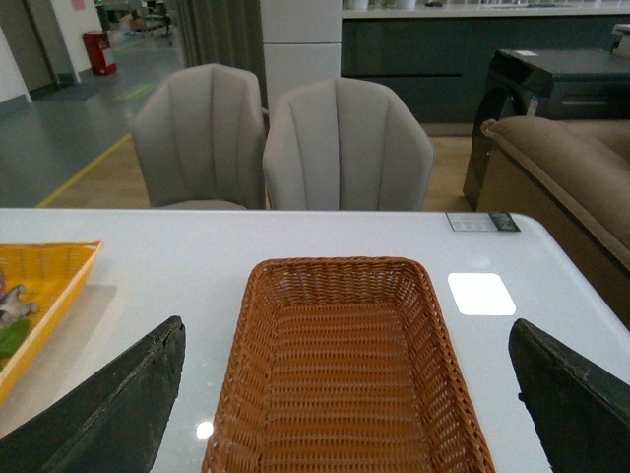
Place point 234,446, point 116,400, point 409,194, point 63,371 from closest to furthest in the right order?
point 116,400 → point 234,446 → point 63,371 → point 409,194

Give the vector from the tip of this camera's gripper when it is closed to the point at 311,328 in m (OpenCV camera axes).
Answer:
(-0.013, 0.096, 0.430)

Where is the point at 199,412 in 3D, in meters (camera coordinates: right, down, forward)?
(-0.131, 0.194, 0.440)

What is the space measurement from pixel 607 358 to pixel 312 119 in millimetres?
843

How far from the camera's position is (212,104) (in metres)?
1.319

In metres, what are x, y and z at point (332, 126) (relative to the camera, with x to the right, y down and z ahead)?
(0.048, -0.318, 1.091)

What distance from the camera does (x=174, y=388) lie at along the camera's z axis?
0.303 feet

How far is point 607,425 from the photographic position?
0.070 metres

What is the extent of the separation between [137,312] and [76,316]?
0.086 meters

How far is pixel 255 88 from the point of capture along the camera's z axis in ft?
4.145

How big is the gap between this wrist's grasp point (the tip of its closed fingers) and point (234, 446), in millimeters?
321

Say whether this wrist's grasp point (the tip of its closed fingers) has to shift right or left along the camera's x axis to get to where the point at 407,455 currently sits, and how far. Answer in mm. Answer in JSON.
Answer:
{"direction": "right", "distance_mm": 84}

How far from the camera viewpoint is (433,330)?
0.449m

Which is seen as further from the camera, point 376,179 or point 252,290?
point 376,179

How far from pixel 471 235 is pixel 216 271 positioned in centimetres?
48.8

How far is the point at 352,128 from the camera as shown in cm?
108.6

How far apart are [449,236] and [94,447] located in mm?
756

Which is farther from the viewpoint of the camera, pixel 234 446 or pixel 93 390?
pixel 234 446

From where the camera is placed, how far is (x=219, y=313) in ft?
1.869

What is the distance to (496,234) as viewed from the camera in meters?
0.768

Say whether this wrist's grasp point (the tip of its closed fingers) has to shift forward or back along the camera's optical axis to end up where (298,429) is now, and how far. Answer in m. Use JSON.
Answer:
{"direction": "forward", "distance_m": 0.313}

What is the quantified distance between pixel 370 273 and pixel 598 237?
769mm

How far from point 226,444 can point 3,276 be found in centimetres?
50.5

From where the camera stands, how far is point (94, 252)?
58.9cm

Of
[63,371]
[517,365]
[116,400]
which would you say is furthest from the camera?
[63,371]

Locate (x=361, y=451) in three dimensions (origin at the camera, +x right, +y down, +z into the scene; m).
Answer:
(0.047, 0.214, 0.394)
